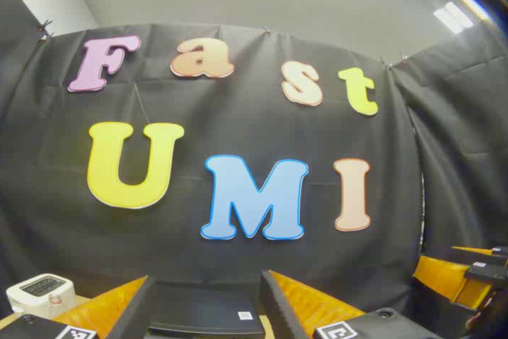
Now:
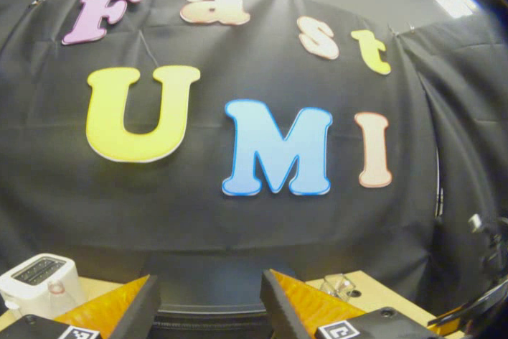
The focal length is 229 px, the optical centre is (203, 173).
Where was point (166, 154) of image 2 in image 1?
[153, 203]
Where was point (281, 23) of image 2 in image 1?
[265, 71]
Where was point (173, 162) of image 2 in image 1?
[159, 208]
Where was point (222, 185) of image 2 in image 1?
[200, 230]
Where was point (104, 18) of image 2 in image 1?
[104, 67]
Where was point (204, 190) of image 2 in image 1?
[186, 233]
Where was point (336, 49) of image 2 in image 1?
[320, 94]
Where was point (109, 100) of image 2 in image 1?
[106, 152]
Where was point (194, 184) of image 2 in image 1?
[178, 227]
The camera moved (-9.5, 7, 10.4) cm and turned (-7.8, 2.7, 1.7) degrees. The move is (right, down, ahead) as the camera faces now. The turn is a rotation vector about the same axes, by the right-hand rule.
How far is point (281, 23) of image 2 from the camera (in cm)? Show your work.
In image 1: (265, 71)
Lens distortion: too large to triangulate
Estimated depth: about 66.8 cm
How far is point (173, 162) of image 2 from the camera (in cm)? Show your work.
In image 1: (159, 208)
Lens distortion: too large to triangulate
Estimated depth: about 64.7 cm
